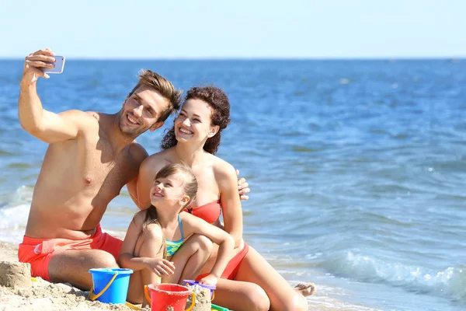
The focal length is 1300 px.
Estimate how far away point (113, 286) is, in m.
7.738
